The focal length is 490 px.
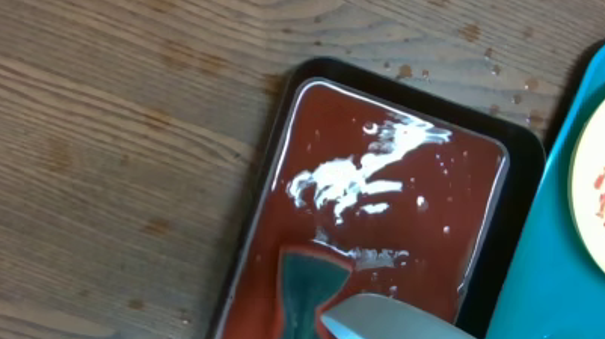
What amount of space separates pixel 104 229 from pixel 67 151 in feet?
0.202

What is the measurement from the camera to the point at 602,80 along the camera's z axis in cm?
37.6

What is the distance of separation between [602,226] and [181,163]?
327 mm

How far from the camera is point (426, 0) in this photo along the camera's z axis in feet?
1.208

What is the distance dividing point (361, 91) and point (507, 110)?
0.115 meters

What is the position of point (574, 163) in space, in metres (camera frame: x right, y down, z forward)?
(0.206, -0.005, 0.365)

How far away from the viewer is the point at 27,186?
35.1 centimetres

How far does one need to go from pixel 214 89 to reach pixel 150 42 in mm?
56

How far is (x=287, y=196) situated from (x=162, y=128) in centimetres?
10.2

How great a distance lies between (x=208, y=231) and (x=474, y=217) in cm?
20.0

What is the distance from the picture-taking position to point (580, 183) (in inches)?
14.49

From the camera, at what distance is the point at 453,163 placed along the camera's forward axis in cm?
36.6

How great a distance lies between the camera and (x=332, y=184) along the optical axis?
1.186 feet

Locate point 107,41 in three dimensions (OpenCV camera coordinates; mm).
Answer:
(-137, -90, 354)

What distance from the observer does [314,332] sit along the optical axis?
0.355 m

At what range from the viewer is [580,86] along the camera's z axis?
0.368 m

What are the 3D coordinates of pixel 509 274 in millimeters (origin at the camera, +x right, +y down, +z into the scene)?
(162, 83, 374)

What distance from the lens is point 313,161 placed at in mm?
360
